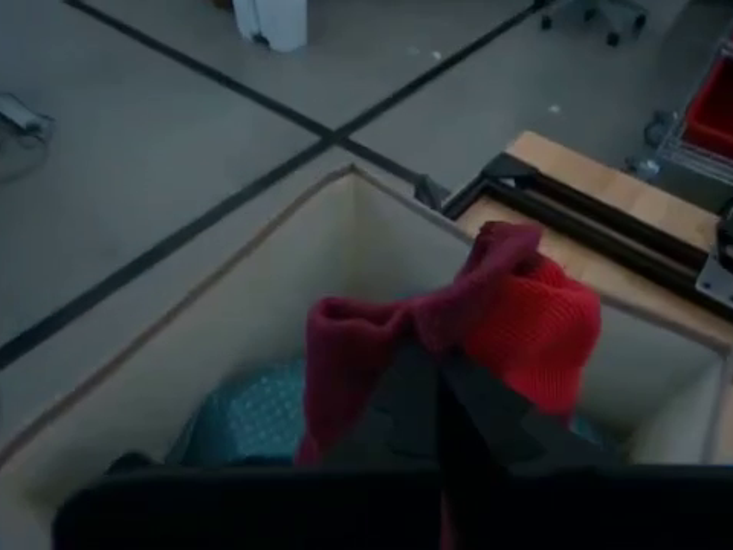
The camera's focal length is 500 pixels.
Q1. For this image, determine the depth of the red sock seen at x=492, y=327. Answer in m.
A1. It's about 0.097 m away.

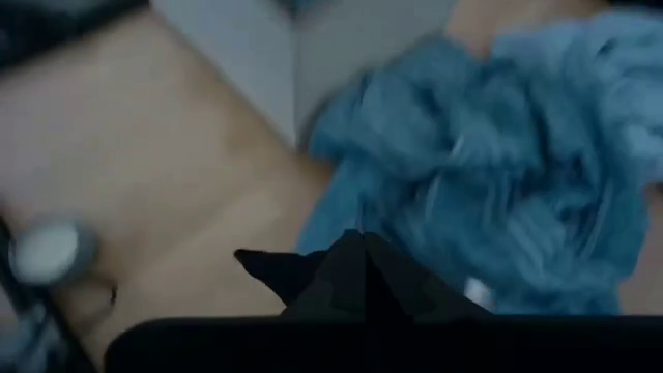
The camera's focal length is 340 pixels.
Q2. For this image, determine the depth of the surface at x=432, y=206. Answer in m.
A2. It's about 0.345 m away.

